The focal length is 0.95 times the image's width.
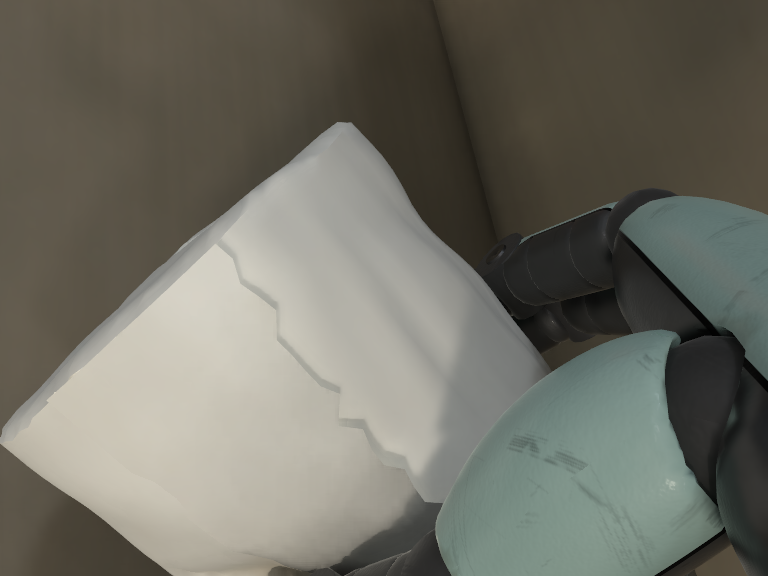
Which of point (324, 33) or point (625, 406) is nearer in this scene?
point (625, 406)

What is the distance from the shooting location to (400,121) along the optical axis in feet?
1.263

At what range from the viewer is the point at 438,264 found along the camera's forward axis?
12.4 cm

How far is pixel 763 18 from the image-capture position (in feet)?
1.027

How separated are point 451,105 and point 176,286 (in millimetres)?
361

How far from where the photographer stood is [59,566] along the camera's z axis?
181mm

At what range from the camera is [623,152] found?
0.352 meters

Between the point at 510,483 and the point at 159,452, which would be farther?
the point at 159,452

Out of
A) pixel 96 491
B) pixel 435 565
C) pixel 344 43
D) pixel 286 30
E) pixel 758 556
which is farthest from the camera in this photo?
pixel 344 43

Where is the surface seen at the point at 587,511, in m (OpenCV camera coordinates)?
(0.021, 0.023, 0.075)

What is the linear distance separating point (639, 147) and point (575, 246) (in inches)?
9.56

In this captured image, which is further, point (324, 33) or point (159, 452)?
point (324, 33)

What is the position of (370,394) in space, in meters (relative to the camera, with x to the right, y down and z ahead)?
(-0.002, 0.015, 0.106)

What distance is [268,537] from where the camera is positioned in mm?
109

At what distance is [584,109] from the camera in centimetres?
37.3

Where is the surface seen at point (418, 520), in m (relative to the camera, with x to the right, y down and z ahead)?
(0.005, 0.034, 0.107)

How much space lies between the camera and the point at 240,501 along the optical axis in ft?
0.346

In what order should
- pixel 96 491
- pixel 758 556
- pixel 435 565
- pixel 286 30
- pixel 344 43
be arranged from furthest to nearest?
pixel 344 43, pixel 286 30, pixel 96 491, pixel 435 565, pixel 758 556

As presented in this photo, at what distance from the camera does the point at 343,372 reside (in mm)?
104

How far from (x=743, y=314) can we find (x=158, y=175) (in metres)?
0.220

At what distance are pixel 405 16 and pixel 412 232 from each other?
354mm

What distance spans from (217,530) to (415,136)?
1.000 feet

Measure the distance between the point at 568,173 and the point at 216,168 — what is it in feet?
0.608
